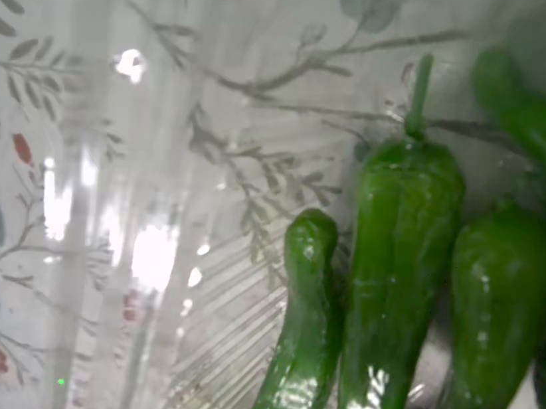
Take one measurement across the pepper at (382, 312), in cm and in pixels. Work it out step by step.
Physical size ≈ 1.8 cm
Opposite edges: (347, 306), (429, 321)
Size in the image = √((429 − 347)² + (321 − 306)²) = 83 px
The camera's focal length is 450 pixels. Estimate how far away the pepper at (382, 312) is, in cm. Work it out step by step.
Distance from the camera = focal length × physical size ÷ size in the image = 450 × 1.8 ÷ 83 = 9.8 cm
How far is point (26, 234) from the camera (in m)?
0.16
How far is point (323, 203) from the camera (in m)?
0.12
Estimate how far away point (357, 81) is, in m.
0.10
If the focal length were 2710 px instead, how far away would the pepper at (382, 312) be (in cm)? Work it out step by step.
Distance from the camera = focal length × physical size ÷ size in the image = 2710 × 1.8 ÷ 83 = 58.8 cm
